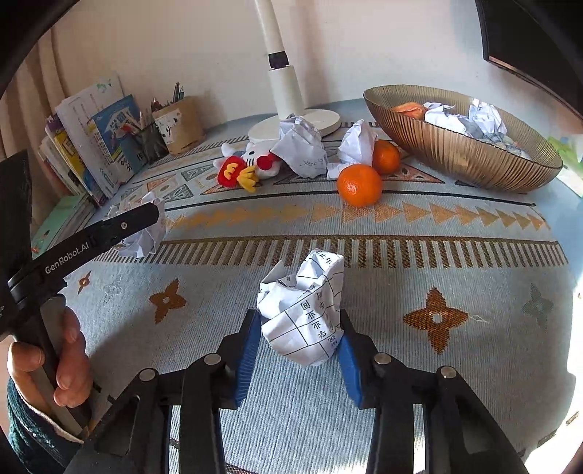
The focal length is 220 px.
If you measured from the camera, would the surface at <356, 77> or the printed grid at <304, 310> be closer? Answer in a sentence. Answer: Of the surface at <356, 77> and the printed grid at <304, 310>, the lower depth value goes to the printed grid at <304, 310>.
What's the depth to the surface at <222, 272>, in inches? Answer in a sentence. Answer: Looking through the camera, the surface at <222, 272> is about 6.8 inches away.
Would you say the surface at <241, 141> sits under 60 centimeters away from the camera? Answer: yes
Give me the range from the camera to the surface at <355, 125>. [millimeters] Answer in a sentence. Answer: The distance from the camera to the surface at <355, 125> is 171 millimeters.
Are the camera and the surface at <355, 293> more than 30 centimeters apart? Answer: no
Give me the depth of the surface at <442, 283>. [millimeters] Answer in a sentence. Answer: In this image, the depth of the surface at <442, 283> is roughly 127 millimeters.
